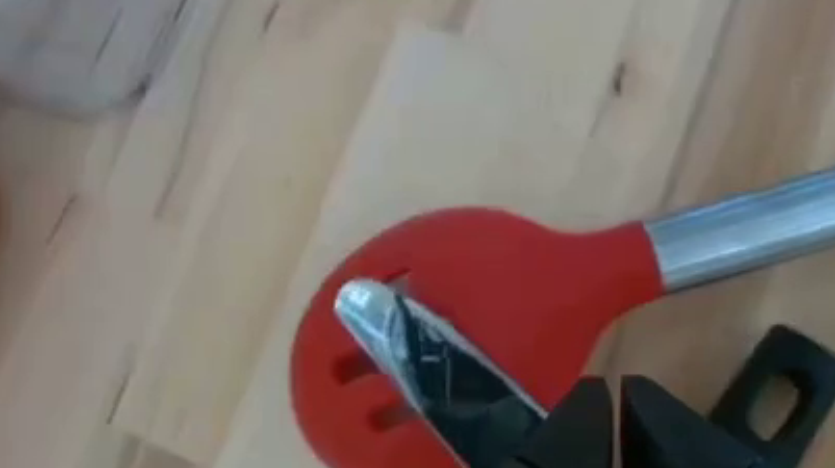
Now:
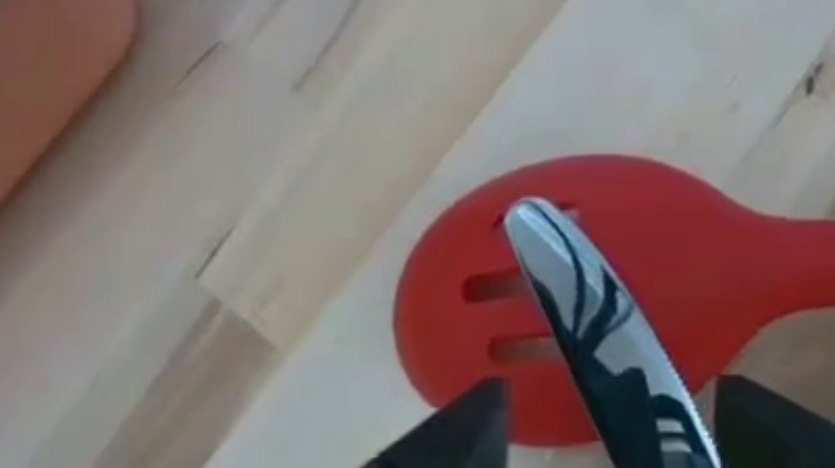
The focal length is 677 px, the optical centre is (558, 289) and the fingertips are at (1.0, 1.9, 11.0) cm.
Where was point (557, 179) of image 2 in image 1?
[395, 247]
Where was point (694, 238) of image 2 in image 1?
[518, 271]
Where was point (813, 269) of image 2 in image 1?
[624, 272]
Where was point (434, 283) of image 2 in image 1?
[315, 372]
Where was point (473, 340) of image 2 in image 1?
[355, 417]
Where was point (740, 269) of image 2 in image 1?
[563, 289]
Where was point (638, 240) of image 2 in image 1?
[468, 286]
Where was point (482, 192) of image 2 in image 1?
[340, 272]
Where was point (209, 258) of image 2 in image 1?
[116, 402]
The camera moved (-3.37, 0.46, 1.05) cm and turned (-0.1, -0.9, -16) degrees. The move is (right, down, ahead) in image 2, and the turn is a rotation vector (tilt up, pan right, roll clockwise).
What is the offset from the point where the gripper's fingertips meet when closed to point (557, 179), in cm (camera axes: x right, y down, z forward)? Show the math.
Match in image 1: (395, 247)
Lens distortion: small
Without the rotation = (395, 247) rotated by (0.1, 0.9, 16) degrees = (424, 204)
Disparity in x = 424 - 557 = -133 px
Pixels from centre = 424 - 558 = -134 px
Depth = (focal length * move right - pixels from centre * move ahead) / disparity = (677 * (-3.37) - (-134) * 1.05) / (-133) = (-2281.49 - (-140.7)) / (-133) = -2140.79 / (-133) = 16.1 cm
Right of the camera = (x - centre x) * depth / focal length = (557 - 558) * 16.1 / 677 = 0.0 cm
Down from the camera = (y - centre y) * depth / focal length = (179 - 289) * 16.1 / 677 = -2.6 cm
Offset = (right, down, depth) - fingertips = (0.0, -2.6, 16.1) - (1.0, 1.9, 11.0) = (-1.0, -4.5, 5.1) cm
Would the fingertips close on that exact spot? no
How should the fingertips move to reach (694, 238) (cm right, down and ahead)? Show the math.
Match in image 1: (518, 271)
Lens distortion: small
Without the rotation = (518, 271) rotated by (0.1, 0.9, 16) degrees = (535, 261)
Disparity in x = 535 - 694 = -159 px
Pixels from centre = 535 - 558 = -23 px
Depth = (focal length * move right - pixels from centre * move ahead) / disparity = (677 * (-3.37) - (-23) * 1.05) / (-159) = (-2281.49 - (-24.15)) / (-159) = -2257.34 / (-159) = 14.2 cm
Right of the camera = (x - centre x) * depth / focal length = (694 - 558) * 14.2 / 677 = 2.9 cm
Down from the camera = (y - centre y) * depth / focal length = (238 - 289) * 14.2 / 677 = -1.1 cm
Offset = (right, down, depth) - fingertips = (2.9, -1.1, 14.2) - (1.0, 1.9, 11.0) = (1.9, -3.0, 3.2) cm
Would the fingertips close on that exact spot? no
